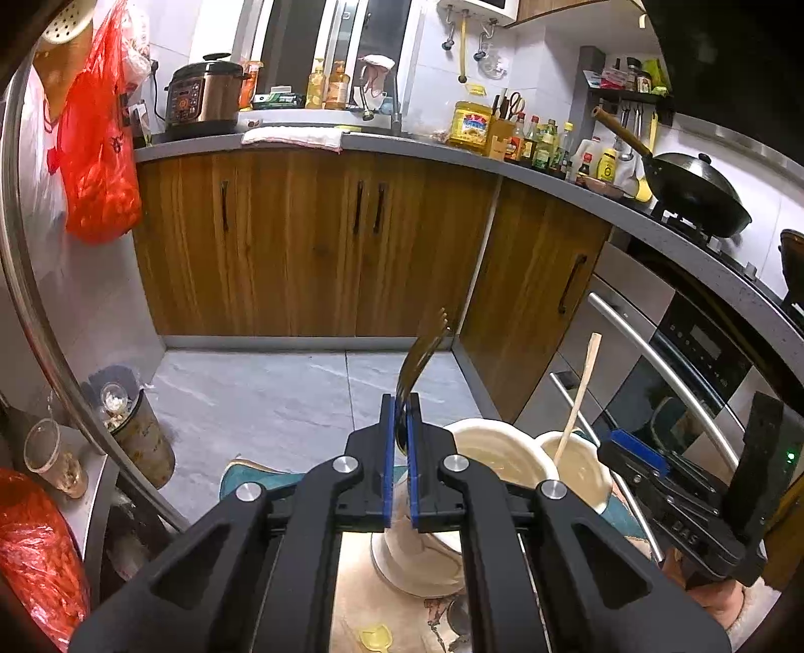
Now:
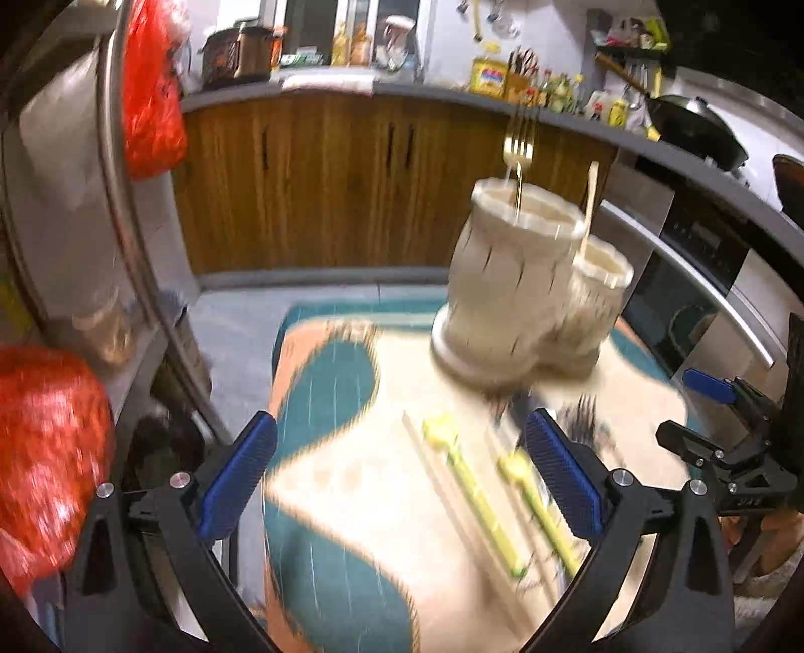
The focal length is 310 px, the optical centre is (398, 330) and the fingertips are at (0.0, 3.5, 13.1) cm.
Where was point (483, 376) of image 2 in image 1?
[422, 596]
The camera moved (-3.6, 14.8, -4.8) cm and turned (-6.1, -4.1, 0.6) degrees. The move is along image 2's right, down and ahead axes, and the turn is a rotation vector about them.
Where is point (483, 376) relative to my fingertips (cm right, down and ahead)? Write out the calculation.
Same point in image 1: (422, 596)
Lens distortion: too large to triangulate
Depth: about 24.4 cm
Right of the camera: about 6.9 cm
Down from the camera: about 3.8 cm
Offset = (right, down, depth) - fingertips = (6.9, 3.8, 24.4) - (0.0, 3.5, 13.1) = (6.9, 0.3, 11.3) cm
Would closing now pinch that exact spot? no
